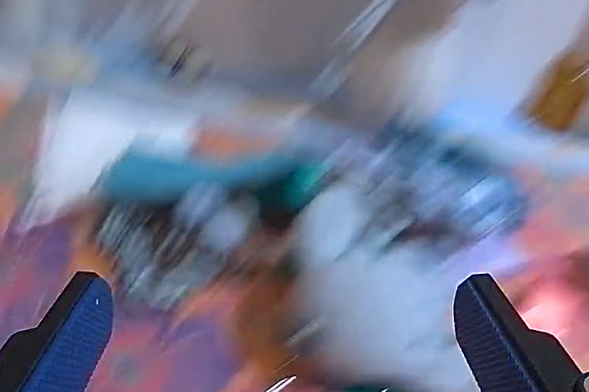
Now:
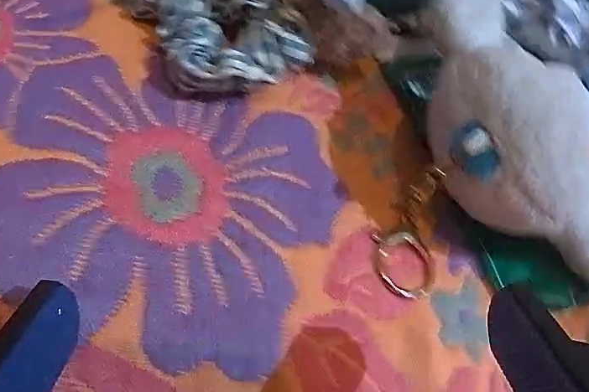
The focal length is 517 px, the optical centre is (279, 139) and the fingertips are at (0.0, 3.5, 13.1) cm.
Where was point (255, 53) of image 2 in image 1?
[182, 274]
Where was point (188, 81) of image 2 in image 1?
[138, 302]
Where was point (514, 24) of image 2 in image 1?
[381, 209]
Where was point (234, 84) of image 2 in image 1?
[167, 301]
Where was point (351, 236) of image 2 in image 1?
[247, 385]
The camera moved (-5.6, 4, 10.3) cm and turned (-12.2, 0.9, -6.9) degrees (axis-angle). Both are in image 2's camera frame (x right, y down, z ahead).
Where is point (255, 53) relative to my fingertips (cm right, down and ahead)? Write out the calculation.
Match in image 1: (182, 274)
Lens distortion: too large to triangulate
Depth ~ 17.1 cm
Right of the camera = (x - centre x) * depth / focal length = (255 - 279) * 17.1 / 517 = -0.8 cm
Down from the camera = (y - centre y) * depth / focal length = (53 - 139) * 17.1 / 517 = -2.8 cm
Offset = (right, down, depth) - fingertips = (-0.8, -2.8, 17.1) - (0.0, 3.5, 13.1) = (-0.8, -6.3, 4.0) cm
Is that point where the fingertips would close? no
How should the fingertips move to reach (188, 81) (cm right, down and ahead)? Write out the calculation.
Match in image 1: (138, 302)
Lens distortion: too large to triangulate
Depth ~ 16.5 cm
Right of the camera = (x - centre x) * depth / focal length = (188 - 279) * 16.5 / 517 = -2.9 cm
Down from the camera = (y - centre y) * depth / focal length = (81 - 139) * 16.5 / 517 = -1.9 cm
Offset = (right, down, depth) - fingertips = (-2.9, -1.9, 16.5) - (0.0, 3.5, 13.1) = (-2.9, -5.4, 3.4) cm
Is that point where the fingertips would close? no
